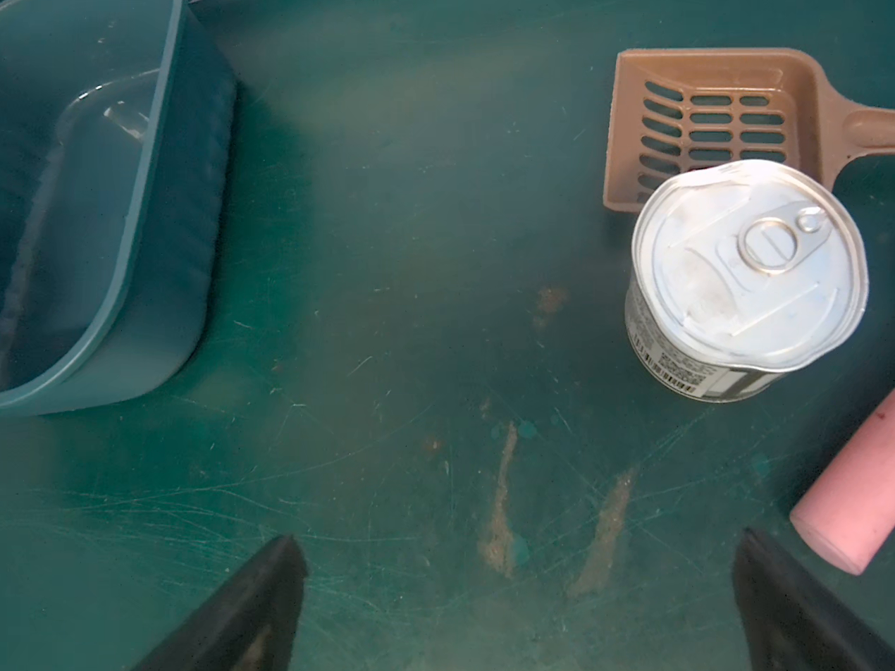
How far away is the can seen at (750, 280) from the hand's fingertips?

5.0 inches

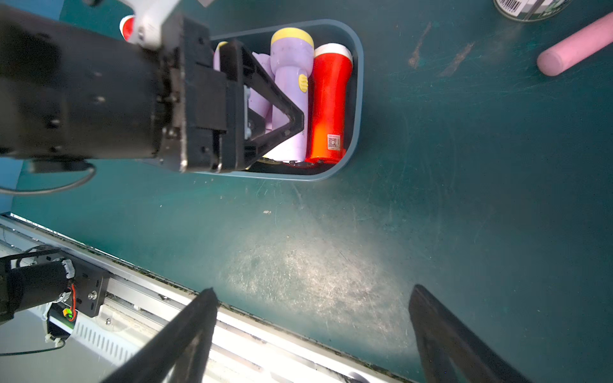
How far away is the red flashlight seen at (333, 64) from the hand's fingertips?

8.5 inches

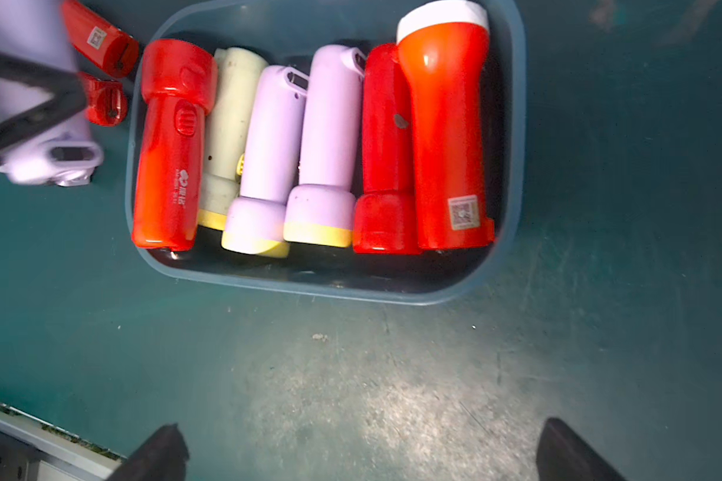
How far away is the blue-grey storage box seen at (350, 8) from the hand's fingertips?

8.7 inches

